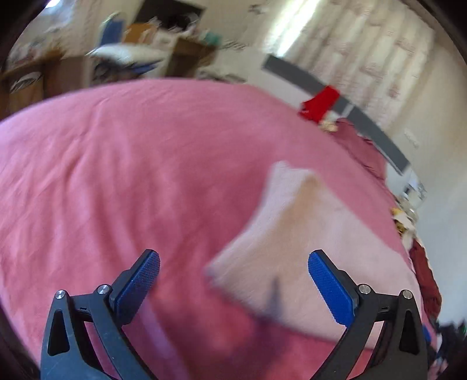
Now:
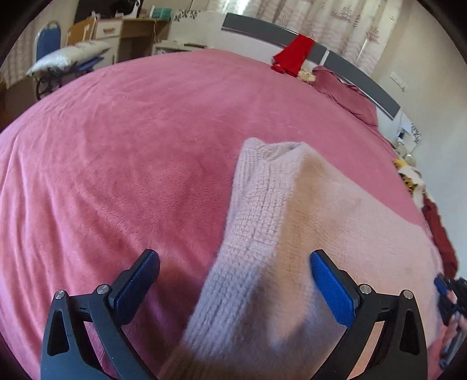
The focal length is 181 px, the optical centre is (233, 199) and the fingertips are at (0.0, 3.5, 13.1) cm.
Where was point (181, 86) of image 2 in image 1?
[217, 113]
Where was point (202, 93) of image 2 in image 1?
[232, 121]
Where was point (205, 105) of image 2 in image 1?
[232, 132]
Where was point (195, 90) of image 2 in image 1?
[227, 118]
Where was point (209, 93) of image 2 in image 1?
[237, 123]
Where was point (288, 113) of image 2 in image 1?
[302, 154]
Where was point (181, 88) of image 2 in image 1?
[216, 114]
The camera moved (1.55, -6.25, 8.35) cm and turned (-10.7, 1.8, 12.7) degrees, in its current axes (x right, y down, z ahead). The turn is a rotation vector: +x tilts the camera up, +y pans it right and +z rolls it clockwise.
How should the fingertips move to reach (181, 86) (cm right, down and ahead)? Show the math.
Match in image 1: (217, 113)
Lens distortion: too large to triangulate
Depth by eye ~ 23.6 cm
Right of the camera ~ -8.1 cm
Down from the camera ~ -17.7 cm
From the fingertips = (right, down, depth) - fingertips = (-8.1, -17.7, 23.6) - (0.0, 3.5, 13.1) = (-8.1, -21.2, 10.5) cm
Would the fingertips close on that exact spot? no
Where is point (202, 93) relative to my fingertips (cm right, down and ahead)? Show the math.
Match in image 1: (232, 121)
Lens distortion: too large to triangulate
Depth by eye ~ 23.6 cm
Right of the camera ~ -4.5 cm
Down from the camera ~ -16.0 cm
From the fingertips = (right, down, depth) - fingertips = (-4.5, -16.0, 23.6) - (0.0, 3.5, 13.1) = (-4.5, -19.5, 10.5) cm
Would the fingertips close on that exact spot? no
